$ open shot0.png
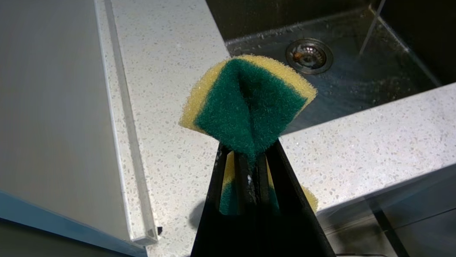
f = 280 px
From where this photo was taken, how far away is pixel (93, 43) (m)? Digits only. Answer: 0.35
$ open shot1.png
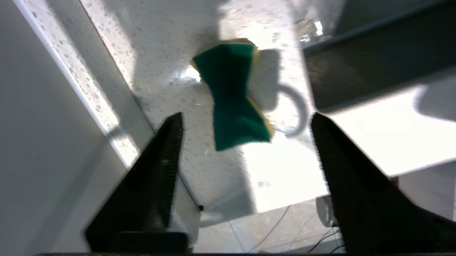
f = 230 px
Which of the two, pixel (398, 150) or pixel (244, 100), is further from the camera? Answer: pixel (398, 150)
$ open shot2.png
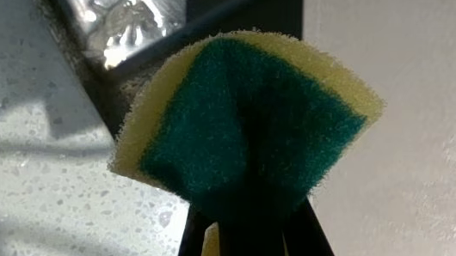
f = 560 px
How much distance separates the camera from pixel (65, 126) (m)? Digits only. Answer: 0.30
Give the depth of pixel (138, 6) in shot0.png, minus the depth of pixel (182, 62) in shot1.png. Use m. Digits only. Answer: 0.27
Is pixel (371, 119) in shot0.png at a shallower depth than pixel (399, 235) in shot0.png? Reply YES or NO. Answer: YES.
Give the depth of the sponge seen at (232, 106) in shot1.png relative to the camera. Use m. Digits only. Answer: 0.21
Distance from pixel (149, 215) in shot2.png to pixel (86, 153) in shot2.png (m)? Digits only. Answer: 0.05
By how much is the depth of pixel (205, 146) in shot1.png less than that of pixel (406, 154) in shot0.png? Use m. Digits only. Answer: 0.10
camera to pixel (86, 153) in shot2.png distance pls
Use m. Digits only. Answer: 0.31
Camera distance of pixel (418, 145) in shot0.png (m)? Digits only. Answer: 0.35
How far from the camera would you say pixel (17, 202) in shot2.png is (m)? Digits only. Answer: 0.30
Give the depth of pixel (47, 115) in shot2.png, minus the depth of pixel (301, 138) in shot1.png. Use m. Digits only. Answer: 0.06
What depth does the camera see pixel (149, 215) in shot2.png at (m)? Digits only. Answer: 0.33
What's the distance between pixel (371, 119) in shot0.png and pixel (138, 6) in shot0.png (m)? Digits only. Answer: 0.41
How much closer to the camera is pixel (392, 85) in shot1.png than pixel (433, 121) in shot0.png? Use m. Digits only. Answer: 0.14
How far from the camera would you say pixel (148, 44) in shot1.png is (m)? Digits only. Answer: 0.20
